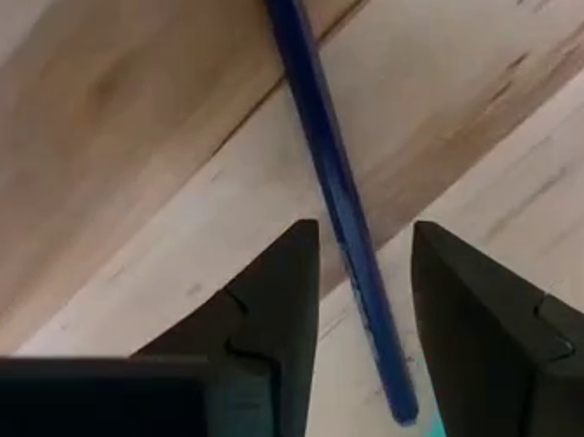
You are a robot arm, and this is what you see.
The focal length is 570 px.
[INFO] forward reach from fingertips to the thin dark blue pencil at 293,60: 1.4 centimetres.
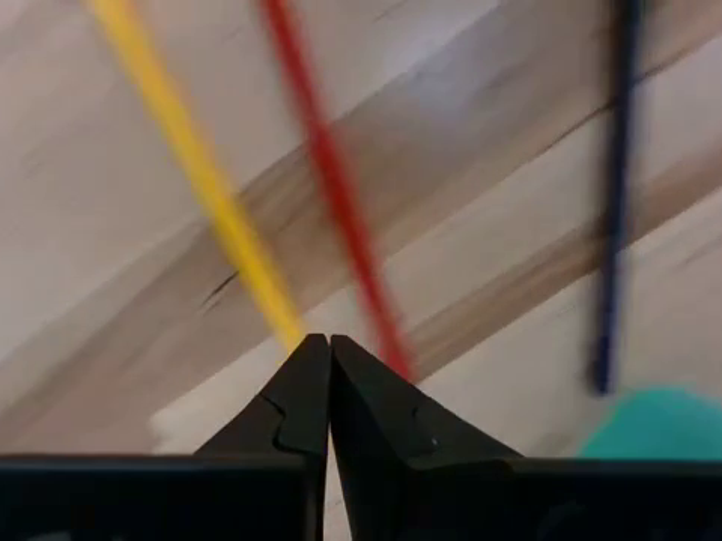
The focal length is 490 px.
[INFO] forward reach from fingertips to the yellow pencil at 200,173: 4.5 centimetres.
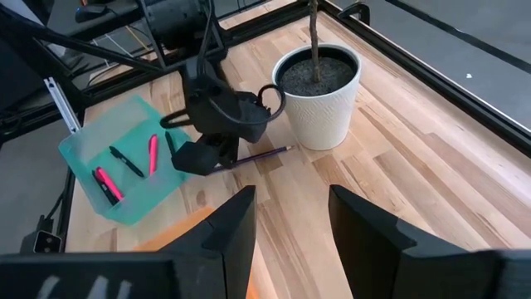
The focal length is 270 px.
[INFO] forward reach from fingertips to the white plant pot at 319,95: 30.2 centimetres.
